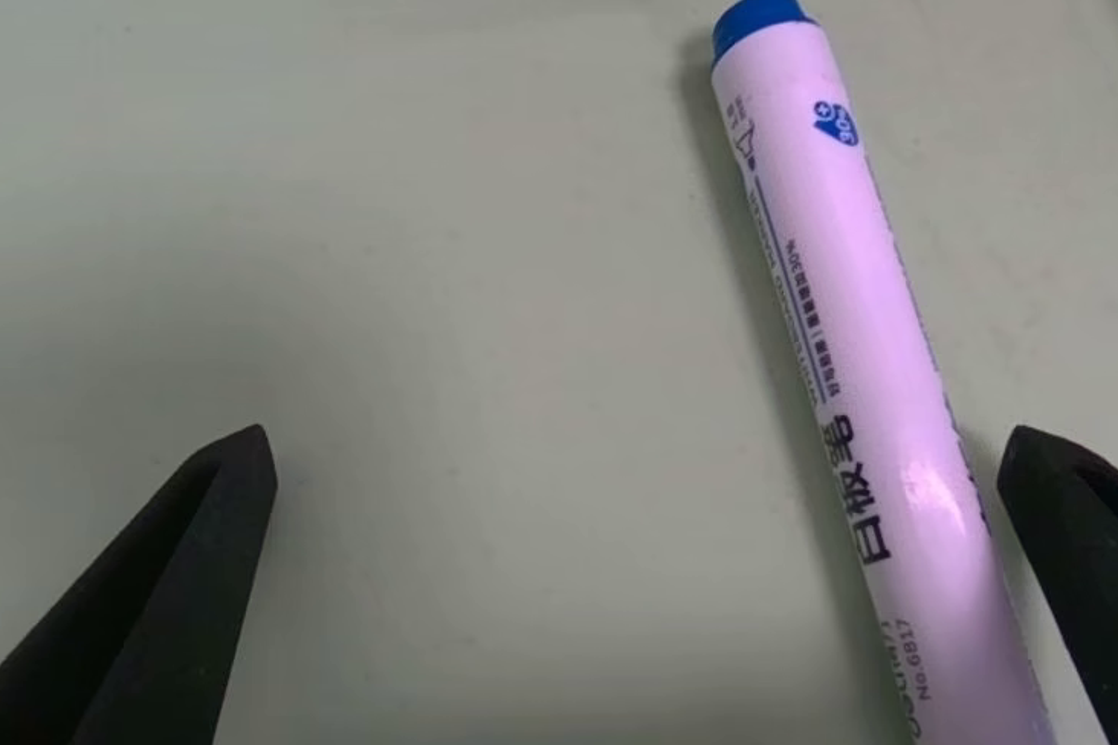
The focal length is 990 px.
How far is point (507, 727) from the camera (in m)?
0.13
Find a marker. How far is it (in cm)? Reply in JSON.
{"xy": [885, 448], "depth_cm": 12.0}
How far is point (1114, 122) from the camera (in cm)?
14.7
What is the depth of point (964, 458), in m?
0.12
